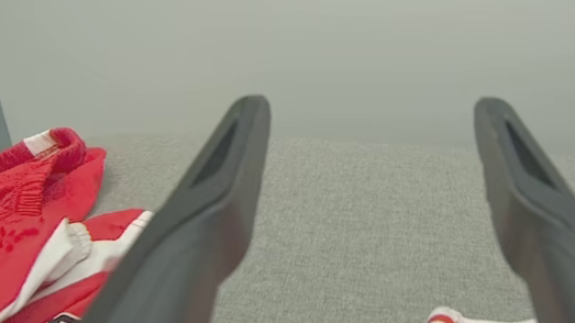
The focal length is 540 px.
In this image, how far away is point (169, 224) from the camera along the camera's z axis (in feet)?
0.266

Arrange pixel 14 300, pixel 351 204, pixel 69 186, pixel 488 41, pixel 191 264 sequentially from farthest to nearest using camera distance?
pixel 488 41
pixel 69 186
pixel 351 204
pixel 14 300
pixel 191 264

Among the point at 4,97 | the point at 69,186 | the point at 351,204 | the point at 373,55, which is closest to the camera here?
the point at 351,204

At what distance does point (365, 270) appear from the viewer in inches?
12.36

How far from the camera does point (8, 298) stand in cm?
26.6

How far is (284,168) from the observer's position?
1.418 feet

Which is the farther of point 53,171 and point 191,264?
point 53,171

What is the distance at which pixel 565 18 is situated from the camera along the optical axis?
0.603 metres

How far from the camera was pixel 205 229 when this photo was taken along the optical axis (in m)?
0.081

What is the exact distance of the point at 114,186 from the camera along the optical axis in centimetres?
43.0

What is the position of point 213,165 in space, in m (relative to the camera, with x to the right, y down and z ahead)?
(-0.011, 0.000, 0.091)

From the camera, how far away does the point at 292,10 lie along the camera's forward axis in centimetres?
70.3

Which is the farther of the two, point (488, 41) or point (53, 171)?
point (488, 41)

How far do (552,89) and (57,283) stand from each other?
0.595 m

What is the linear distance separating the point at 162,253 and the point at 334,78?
0.676 metres

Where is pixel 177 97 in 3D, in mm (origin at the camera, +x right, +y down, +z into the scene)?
(-157, -95, 824)

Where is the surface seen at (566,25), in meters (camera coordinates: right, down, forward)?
(0.345, -0.165, 0.608)

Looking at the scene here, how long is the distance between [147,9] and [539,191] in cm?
75.5

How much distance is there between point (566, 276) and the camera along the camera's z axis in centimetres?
6.7

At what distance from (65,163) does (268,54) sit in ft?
1.261

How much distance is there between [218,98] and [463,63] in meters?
0.354

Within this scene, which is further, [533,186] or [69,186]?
[69,186]

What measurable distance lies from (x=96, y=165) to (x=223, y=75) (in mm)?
388
